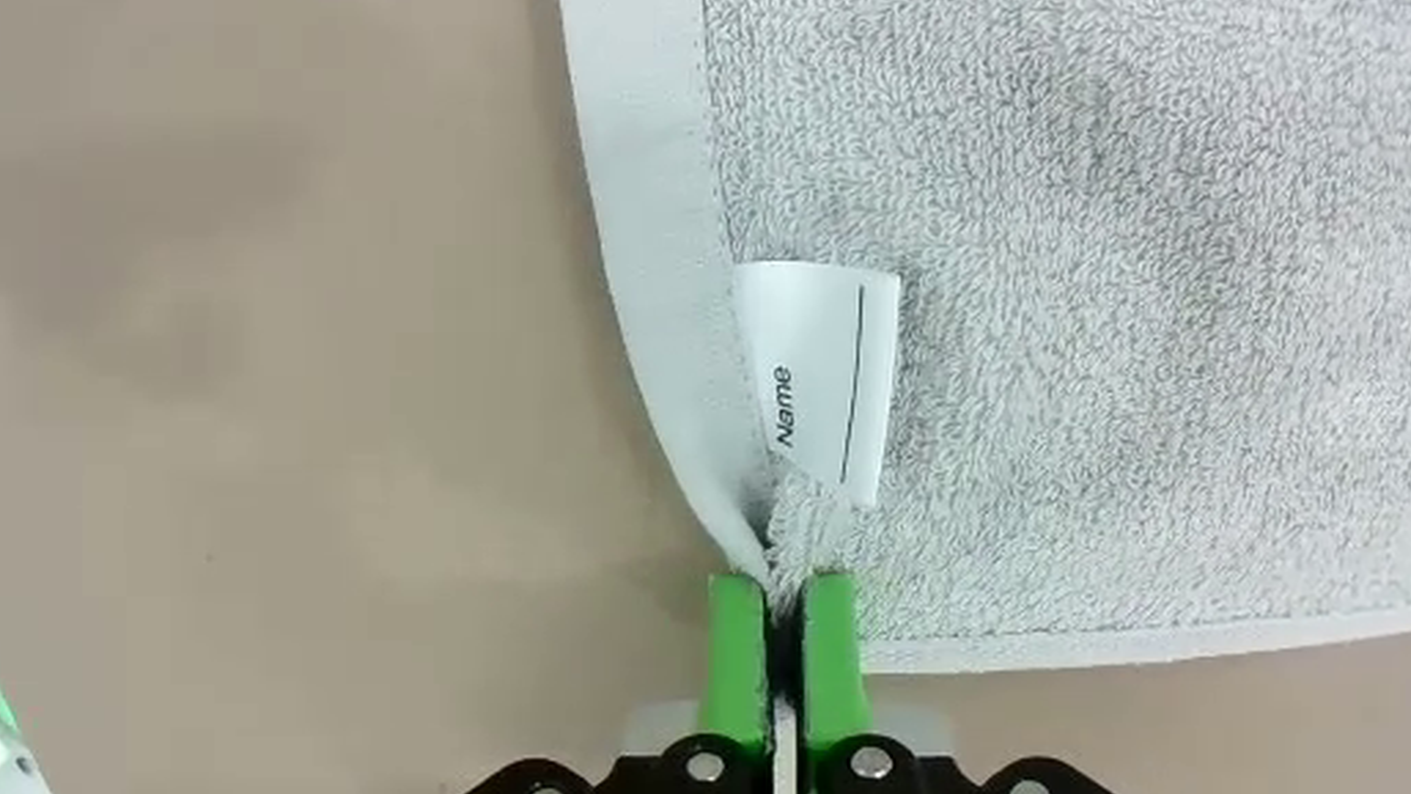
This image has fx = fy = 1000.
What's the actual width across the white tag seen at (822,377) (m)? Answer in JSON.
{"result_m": 0.020}
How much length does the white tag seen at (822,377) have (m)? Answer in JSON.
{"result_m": 0.032}
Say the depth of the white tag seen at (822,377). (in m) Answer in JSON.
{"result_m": 0.145}
